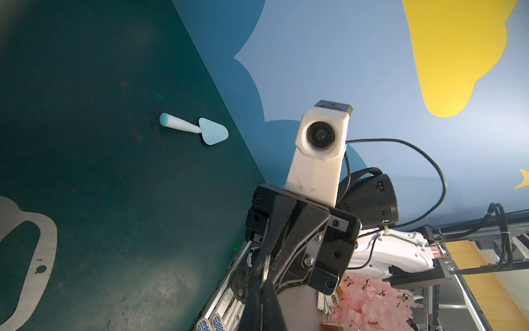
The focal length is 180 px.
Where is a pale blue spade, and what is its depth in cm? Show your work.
Pixel: (213, 131)
Edges: (162, 113), (226, 139)
Apparent size = √((226 - 162)² + (139 - 113)²) = 69 px
True size ≈ 18.0 cm
Depth = focal length × true size / apparent size = 180 × 18.0 / 69 = 47.0 cm
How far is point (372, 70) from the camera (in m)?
0.483
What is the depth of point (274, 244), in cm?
14.4
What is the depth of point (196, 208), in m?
0.416
